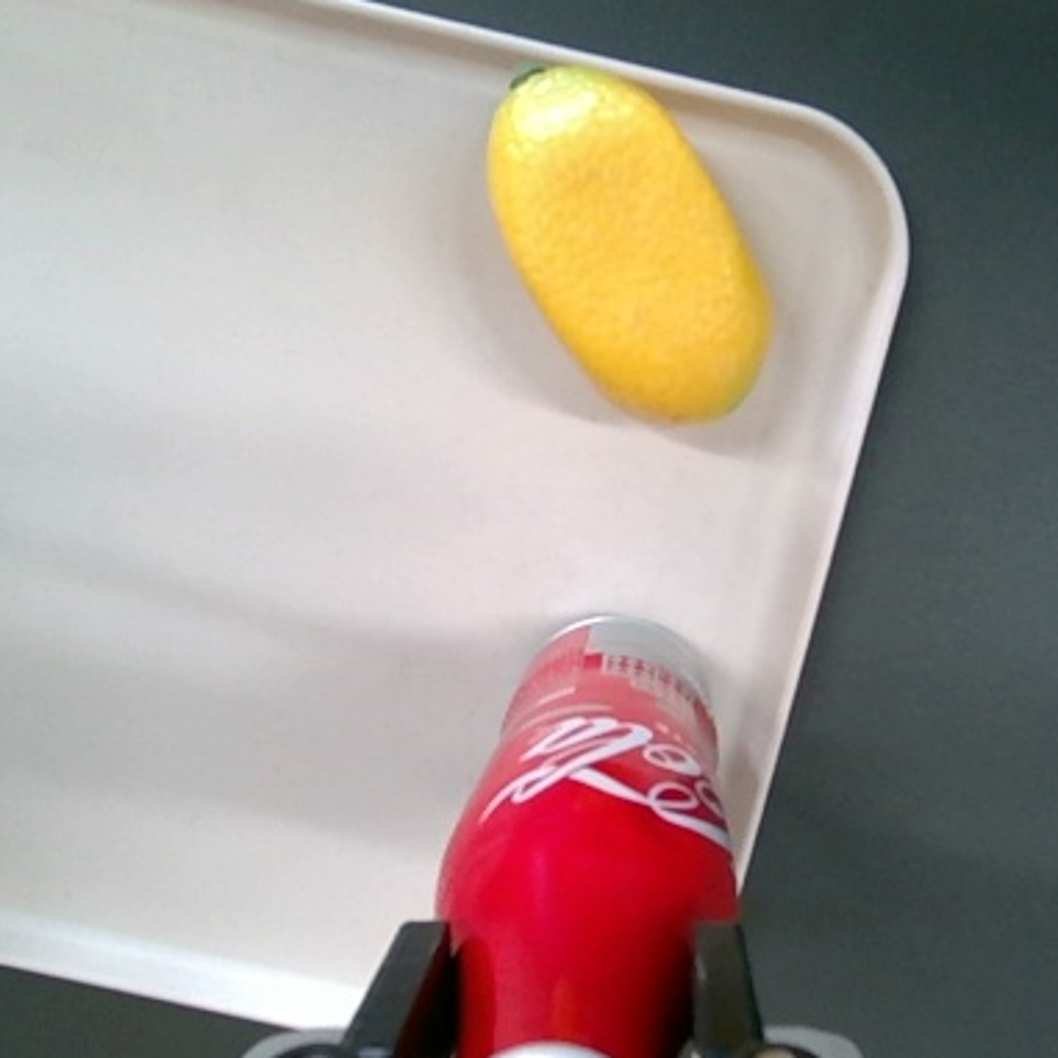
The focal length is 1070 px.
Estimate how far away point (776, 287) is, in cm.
26.6
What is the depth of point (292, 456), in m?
0.277
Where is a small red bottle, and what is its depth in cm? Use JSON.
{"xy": [590, 862], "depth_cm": 15.4}
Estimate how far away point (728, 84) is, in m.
0.257
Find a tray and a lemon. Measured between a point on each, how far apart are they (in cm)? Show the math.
Tray: pixel (176, 479), depth: about 27.9 cm
Lemon: pixel (626, 242), depth: about 22.1 cm
Gap in the image plane: about 12.5 cm
Depth gap = 27.9 - 22.1 = 5.8 cm
Total distance = sqrt(gap in the image plane^2 + depth gap^2) = sqrt(12.5^2 + 5.8^2) = 13.8 cm
